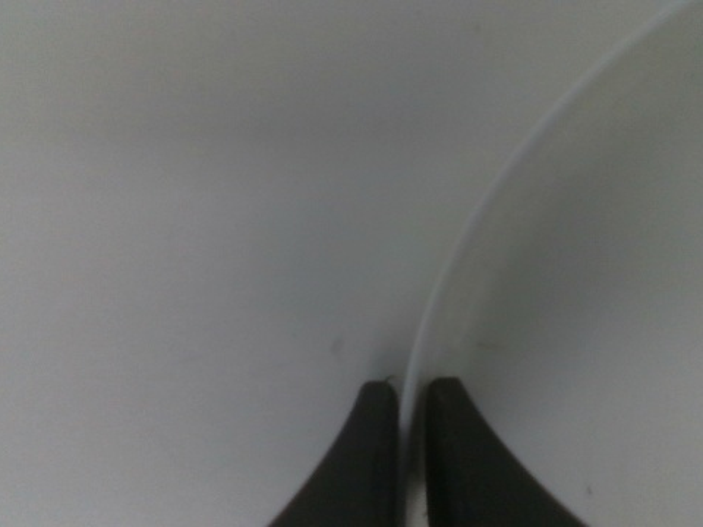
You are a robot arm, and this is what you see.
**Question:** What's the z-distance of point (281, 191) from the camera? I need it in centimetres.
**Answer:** 10.9

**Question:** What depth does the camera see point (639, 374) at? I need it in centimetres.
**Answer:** 11.6

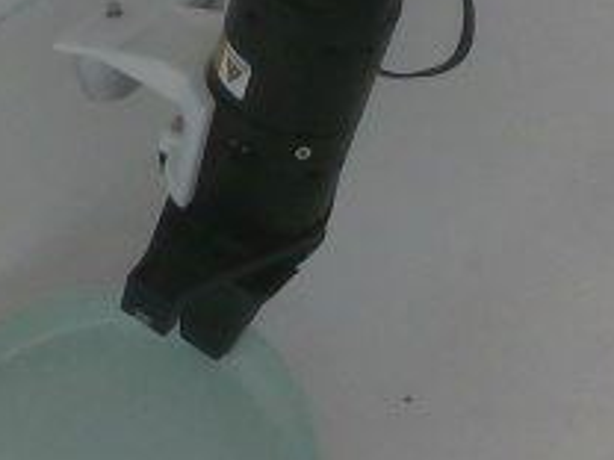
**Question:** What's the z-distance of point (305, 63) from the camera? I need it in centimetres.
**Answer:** 42.1

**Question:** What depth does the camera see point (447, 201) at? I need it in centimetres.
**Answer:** 68.2

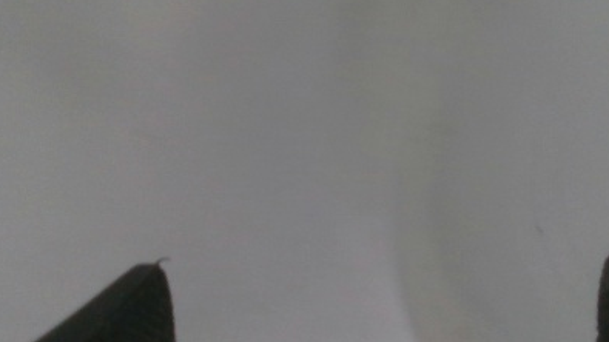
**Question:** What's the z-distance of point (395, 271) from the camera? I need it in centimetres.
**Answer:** 16.6

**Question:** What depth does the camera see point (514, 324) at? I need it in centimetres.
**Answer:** 17.2

